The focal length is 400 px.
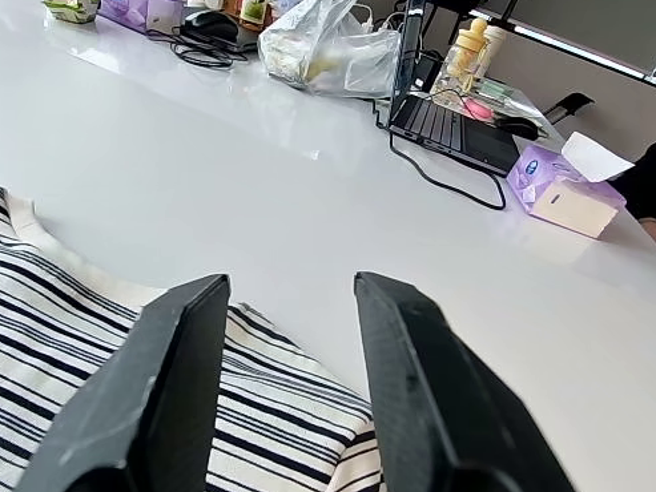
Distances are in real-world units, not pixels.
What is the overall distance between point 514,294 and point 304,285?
0.20m

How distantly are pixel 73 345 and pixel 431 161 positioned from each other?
52.9 cm

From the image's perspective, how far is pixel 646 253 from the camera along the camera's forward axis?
58.6cm

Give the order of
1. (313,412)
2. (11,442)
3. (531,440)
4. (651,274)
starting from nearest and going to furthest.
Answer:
(531,440) < (11,442) < (313,412) < (651,274)

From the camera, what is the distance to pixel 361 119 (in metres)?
0.67

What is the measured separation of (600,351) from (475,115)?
755 millimetres

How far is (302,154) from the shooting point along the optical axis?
46.6 centimetres

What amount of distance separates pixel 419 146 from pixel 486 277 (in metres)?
0.33

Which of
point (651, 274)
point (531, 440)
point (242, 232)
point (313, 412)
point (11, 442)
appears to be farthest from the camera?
point (651, 274)

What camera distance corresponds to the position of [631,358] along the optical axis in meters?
0.35

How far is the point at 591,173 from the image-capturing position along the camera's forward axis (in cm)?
55.4

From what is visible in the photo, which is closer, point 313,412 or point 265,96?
point 313,412

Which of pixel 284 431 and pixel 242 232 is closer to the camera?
pixel 284 431

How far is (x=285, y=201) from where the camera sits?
1.201 feet

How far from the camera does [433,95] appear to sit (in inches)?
37.57

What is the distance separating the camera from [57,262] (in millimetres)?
208

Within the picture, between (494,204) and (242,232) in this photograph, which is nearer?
(242,232)

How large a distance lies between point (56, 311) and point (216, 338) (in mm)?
147

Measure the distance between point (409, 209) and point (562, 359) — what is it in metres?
0.20

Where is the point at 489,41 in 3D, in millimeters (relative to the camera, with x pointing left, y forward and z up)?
(-364, 971, 465)

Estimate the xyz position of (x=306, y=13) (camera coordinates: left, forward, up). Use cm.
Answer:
(3.6, 68.0, 38.2)

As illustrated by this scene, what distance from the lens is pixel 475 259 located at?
0.40 m

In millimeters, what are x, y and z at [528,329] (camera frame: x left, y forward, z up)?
(-159, 332, -66)
